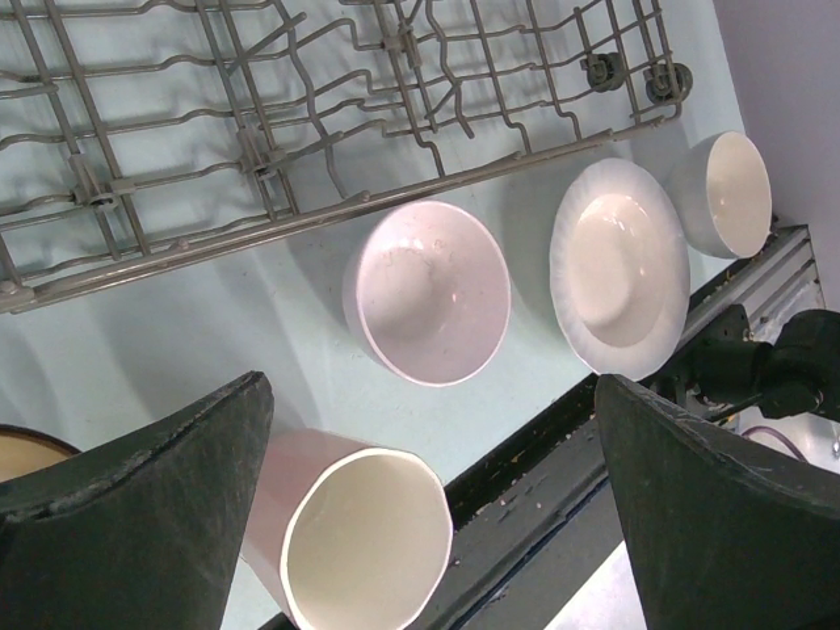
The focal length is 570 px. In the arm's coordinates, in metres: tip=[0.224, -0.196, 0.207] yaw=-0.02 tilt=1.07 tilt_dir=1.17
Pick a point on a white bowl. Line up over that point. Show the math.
White bowl: at (427, 278)
Spot straight below the gripper: (230, 369)
Gap right in the picture: about 0.127 m
Gap up in the picture: about 0.059 m
Picture right, in the arm's axes = (cos(yaw), sin(yaw)) = (cos(-0.02), sin(-0.02)) = (1.000, -0.020)
Picture up, in the arm's axes = (-sin(yaw), cos(yaw)) = (0.020, 1.000)
Move = gap right * picture right + gap up * picture up = 0.127 * (1.000, -0.020) + 0.059 * (0.020, 1.000) = (0.128, 0.056) m
Goal = tip + move = (0.224, -0.196) + (0.128, 0.056) = (0.352, -0.140) m
Length of the move = sqrt(0.128^2 + 0.056^2) = 0.140 m
Lined up to begin with (within 0.02 m)? 0.140 >= 0.02, so no
